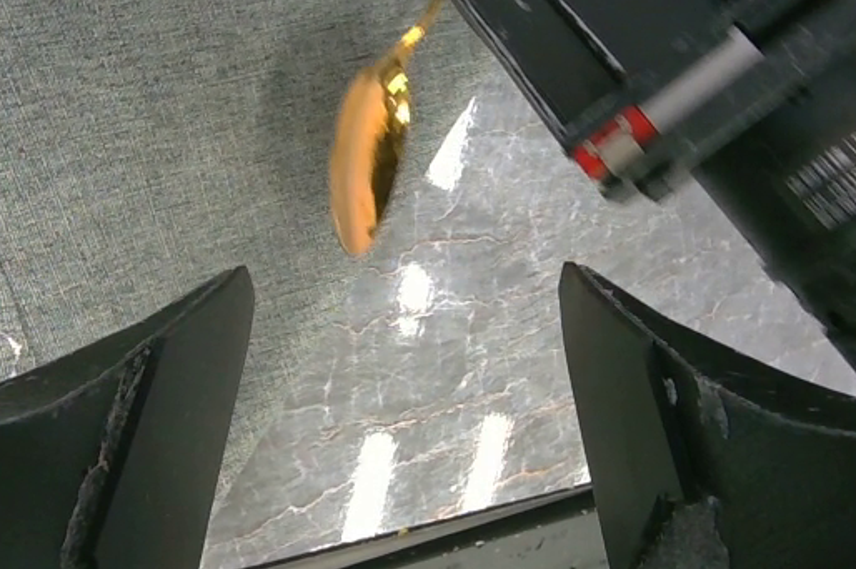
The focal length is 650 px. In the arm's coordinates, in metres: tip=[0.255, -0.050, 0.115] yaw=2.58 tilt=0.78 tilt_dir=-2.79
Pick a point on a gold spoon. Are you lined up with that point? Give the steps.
Gold spoon: at (373, 120)
Where the gripper would land, going straight down: (256, 182)
Offset right in the image ≈ 0.026 m
Offset up in the image ≈ 0.026 m
Image right, in the arm's axes = (cos(yaw), sin(yaw)) = (cos(2.58), sin(2.58)) = (-0.846, 0.533)
Image up, in the arm's axes = (-sin(yaw), cos(yaw)) = (-0.533, -0.846)
Move = offset right × image right + offset up × image up = 0.026 × (-0.846, 0.533) + 0.026 × (-0.533, -0.846) = (-0.036, -0.008) m
Goal = tip + move = (0.255, -0.050) + (-0.036, -0.008) = (0.219, -0.058) m
Length of the move = √((-0.036)² + (-0.008)²) = 0.037 m
Lined up (within 0.02 m)? 0.037 ≥ 0.02, so no
